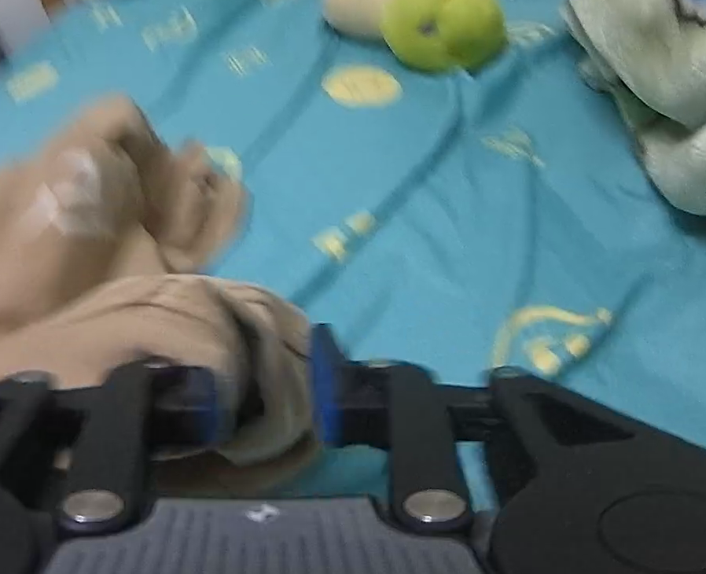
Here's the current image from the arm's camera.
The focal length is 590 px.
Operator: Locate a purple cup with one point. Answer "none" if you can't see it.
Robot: none
